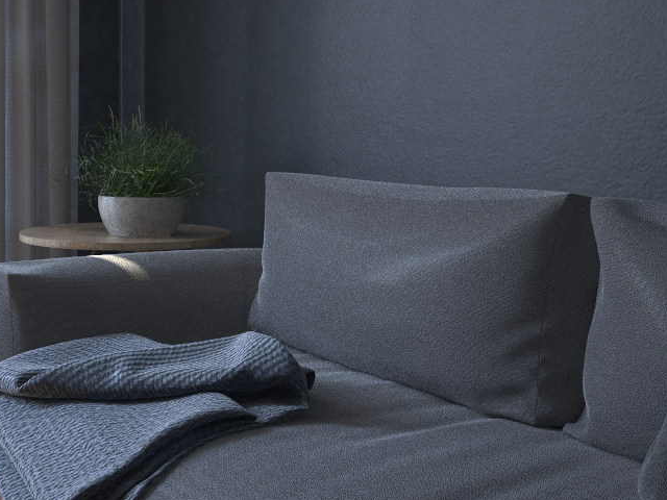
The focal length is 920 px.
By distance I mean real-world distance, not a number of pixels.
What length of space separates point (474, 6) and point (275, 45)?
29.6 inches

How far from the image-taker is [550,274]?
1531 millimetres

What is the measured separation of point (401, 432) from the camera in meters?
1.48

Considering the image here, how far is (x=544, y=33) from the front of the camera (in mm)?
1886

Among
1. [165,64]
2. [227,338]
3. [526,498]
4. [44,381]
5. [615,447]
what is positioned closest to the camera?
[526,498]

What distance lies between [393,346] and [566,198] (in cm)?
41

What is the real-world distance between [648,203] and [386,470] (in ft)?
1.92

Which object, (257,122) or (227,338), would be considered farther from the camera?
(257,122)

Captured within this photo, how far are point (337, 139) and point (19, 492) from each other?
4.13ft

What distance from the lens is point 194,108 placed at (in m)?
2.99

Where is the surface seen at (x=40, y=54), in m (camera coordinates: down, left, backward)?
(-0.66, 0.99, -3.03)

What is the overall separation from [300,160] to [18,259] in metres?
1.12

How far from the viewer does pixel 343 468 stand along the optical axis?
51.1 inches

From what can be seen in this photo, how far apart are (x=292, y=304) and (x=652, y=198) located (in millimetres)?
721

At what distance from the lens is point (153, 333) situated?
204 cm

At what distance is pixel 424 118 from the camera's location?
2163 mm

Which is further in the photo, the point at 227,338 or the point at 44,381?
the point at 227,338

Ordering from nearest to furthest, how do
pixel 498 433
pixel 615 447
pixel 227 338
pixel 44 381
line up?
pixel 615 447
pixel 498 433
pixel 44 381
pixel 227 338

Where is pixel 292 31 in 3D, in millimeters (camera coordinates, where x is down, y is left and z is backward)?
(-606, 114, -2545)

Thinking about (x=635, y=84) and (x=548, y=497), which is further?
(x=635, y=84)

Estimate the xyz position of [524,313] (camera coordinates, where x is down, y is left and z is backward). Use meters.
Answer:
(0.10, -0.31, -1.54)

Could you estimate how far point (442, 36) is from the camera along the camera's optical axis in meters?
2.11

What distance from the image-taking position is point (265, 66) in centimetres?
266
